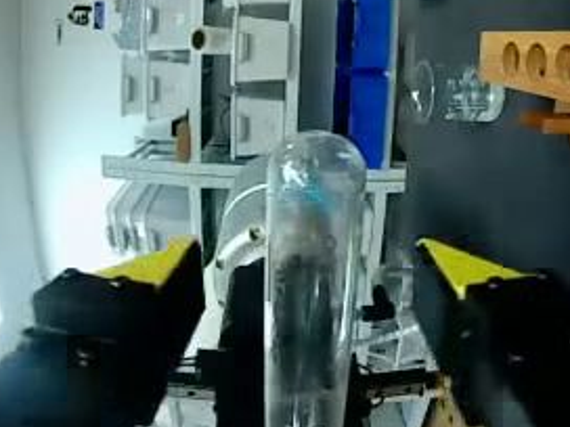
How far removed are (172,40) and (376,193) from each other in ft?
3.732

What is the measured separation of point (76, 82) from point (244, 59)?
125.6cm

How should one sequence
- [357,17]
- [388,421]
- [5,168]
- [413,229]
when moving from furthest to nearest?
[388,421] → [5,168] → [357,17] → [413,229]

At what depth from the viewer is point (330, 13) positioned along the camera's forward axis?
217.5cm

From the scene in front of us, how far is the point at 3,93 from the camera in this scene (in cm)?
217.1

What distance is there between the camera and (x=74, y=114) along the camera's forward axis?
239.2cm

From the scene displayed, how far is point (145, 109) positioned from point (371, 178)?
1073mm

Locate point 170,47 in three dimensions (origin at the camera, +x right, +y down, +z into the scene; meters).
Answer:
(-0.512, -0.708, 1.794)

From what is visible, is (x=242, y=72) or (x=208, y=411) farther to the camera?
(x=208, y=411)

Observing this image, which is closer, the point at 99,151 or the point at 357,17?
the point at 357,17

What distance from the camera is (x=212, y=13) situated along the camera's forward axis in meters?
1.947

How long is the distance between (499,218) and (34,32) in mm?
2701

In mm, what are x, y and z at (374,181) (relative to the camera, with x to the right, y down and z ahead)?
(395, -139, 1947)

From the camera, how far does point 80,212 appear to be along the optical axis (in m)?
2.633

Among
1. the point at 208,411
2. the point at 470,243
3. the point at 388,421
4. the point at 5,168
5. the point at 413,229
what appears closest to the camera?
the point at 470,243

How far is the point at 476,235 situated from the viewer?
47.4 cm

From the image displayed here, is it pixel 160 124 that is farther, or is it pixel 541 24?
pixel 160 124

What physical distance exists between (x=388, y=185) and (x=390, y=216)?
0.450m

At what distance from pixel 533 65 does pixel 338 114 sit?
2.140m

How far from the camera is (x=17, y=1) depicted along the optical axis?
2096 mm

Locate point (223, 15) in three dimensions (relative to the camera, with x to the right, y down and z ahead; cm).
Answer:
(-30.5, -92.3, 192.7)

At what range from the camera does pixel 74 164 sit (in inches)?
98.87

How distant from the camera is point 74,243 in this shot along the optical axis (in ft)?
8.938
